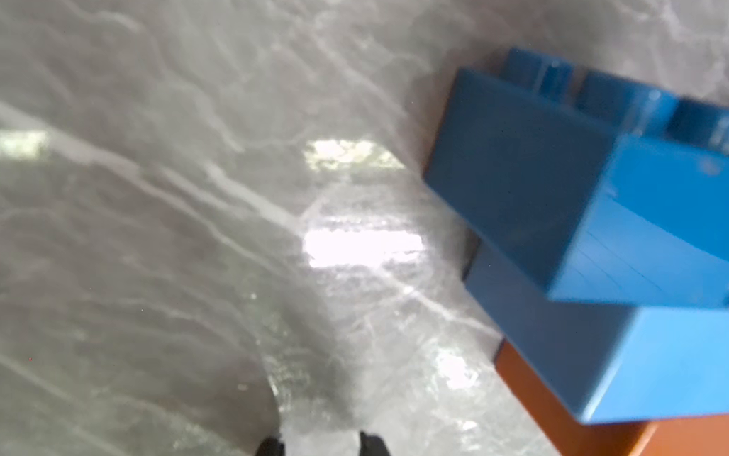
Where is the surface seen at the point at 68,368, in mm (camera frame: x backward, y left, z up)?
(-75, 49, -21)

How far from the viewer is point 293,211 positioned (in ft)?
0.253

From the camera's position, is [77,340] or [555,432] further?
[555,432]

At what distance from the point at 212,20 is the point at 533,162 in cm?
4.5

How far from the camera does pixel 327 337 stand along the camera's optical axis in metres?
0.092

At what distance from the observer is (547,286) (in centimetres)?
5.8

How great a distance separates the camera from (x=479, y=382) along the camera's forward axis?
114 mm

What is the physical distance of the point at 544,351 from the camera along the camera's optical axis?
78 millimetres

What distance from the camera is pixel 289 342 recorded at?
8.9 cm

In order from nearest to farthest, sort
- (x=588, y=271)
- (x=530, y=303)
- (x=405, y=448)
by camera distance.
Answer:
(x=588, y=271) → (x=530, y=303) → (x=405, y=448)

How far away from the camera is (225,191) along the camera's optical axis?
0.071 meters

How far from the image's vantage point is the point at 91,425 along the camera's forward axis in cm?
8.2

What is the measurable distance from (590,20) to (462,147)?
0.032m

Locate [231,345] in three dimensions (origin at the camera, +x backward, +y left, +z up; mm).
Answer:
(-85, 24, -20)

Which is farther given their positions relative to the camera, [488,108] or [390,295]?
[390,295]

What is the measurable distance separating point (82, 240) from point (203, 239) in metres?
0.017

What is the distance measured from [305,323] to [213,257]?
2.2 cm

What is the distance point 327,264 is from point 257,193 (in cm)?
1.8

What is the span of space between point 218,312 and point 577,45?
0.244 ft

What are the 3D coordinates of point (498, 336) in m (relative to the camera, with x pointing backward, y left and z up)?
(-0.109, -0.029, -0.022)

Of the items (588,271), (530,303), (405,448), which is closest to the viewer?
(588,271)

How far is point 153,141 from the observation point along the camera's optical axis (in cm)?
6.4

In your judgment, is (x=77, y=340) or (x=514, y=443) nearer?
(x=77, y=340)
